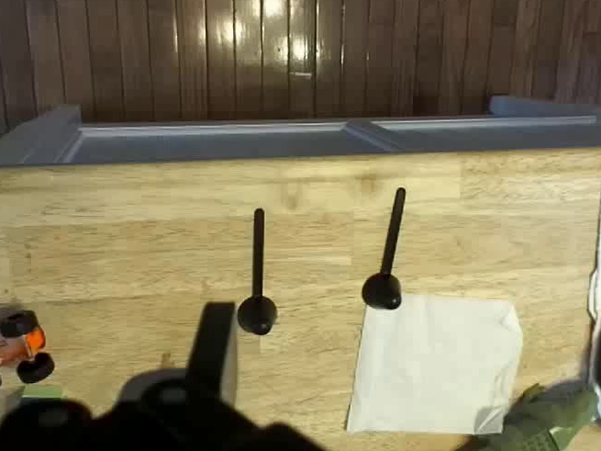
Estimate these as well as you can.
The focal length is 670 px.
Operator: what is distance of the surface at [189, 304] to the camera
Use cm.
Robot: Around 56.9 cm.
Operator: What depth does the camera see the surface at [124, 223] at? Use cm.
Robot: Depth: 54.0 cm.
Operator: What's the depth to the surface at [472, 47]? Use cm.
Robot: It's about 151.8 cm away.
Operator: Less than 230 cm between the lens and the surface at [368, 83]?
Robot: yes
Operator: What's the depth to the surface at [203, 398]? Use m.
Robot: The surface at [203, 398] sits about 0.115 m away.
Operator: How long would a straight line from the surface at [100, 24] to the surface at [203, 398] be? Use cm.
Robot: ~136.7 cm
